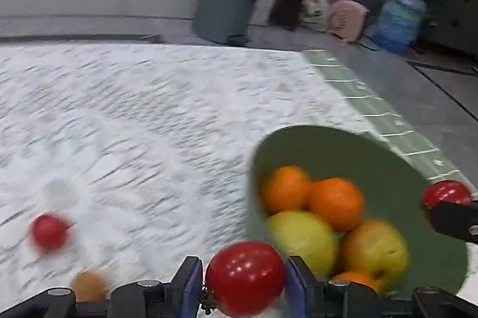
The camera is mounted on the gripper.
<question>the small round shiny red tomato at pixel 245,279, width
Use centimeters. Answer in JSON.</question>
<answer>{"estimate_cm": 2.8}</answer>
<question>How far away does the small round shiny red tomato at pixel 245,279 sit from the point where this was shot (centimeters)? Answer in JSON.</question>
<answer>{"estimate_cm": 13.8}</answer>
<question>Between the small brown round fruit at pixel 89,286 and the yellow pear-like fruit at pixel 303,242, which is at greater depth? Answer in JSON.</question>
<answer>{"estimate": "yellow pear-like fruit"}</answer>
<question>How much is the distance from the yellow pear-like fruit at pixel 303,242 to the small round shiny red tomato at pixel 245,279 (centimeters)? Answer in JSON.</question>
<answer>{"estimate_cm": 15.3}</answer>
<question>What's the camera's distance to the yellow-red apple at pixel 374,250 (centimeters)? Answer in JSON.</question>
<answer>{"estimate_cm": 30.7}</answer>
